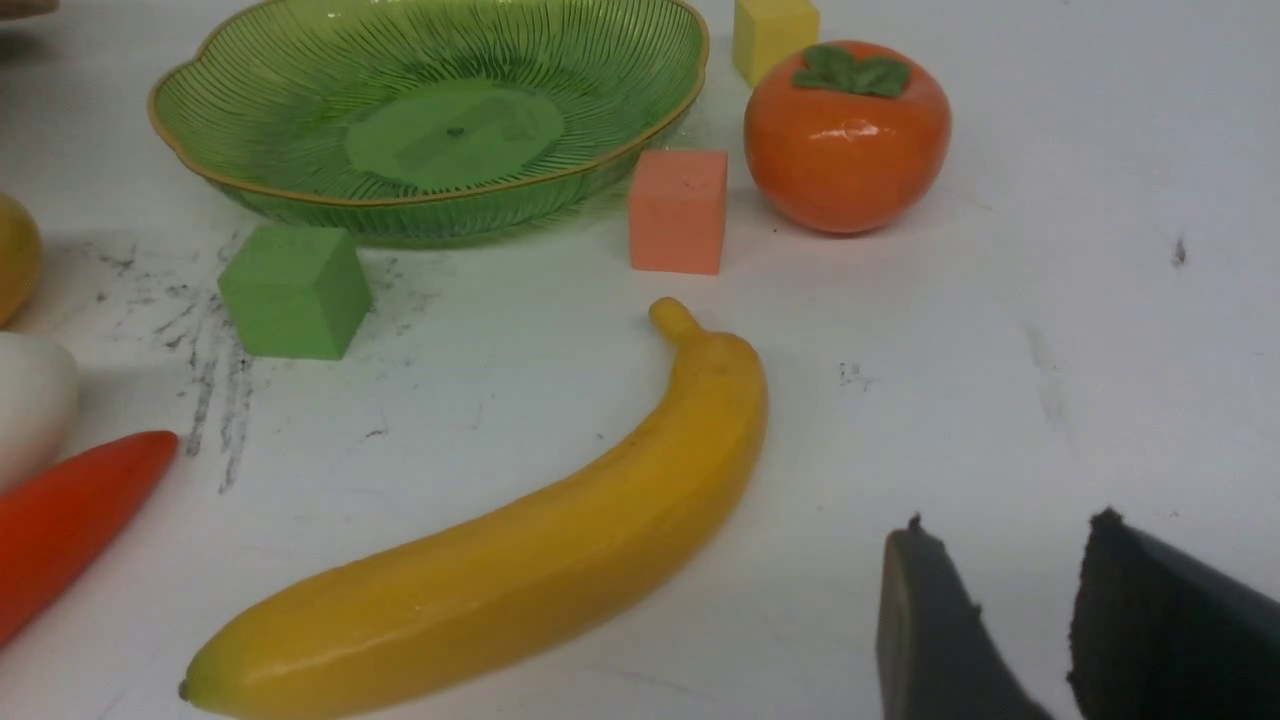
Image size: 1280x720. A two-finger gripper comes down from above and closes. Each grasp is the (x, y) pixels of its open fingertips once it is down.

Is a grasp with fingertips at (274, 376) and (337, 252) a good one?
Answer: No

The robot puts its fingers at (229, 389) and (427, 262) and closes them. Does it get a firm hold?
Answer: No

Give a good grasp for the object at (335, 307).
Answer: [[208, 324], [406, 295]]

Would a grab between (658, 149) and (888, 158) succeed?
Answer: No

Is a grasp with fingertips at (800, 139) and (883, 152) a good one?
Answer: No

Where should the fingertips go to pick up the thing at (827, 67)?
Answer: [[727, 142], [960, 147]]

